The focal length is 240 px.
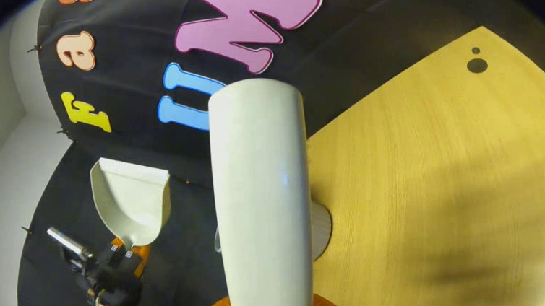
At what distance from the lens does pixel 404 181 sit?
41.5 cm

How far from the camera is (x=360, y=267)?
1.306 ft

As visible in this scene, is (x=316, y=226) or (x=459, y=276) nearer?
(x=459, y=276)

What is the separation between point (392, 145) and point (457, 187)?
0.222 metres

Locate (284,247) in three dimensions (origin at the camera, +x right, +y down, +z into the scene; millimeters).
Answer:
(4, 38, 75)

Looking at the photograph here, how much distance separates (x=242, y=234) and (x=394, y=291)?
388 mm

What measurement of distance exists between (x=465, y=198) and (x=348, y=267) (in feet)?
1.001

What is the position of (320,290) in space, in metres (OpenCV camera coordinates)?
(0.122, 0.374, 0.460)

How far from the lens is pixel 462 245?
231mm

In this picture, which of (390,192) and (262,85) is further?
(390,192)

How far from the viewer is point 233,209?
7.9 cm

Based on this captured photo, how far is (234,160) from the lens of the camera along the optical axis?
8.1 centimetres

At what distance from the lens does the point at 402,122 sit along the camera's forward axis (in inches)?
19.72

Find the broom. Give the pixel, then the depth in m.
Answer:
(261, 208), 0.076 m

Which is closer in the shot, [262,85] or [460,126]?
[262,85]

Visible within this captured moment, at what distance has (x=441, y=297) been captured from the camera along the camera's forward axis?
208mm

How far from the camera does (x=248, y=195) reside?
0.255 ft

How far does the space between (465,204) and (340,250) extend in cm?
31.8
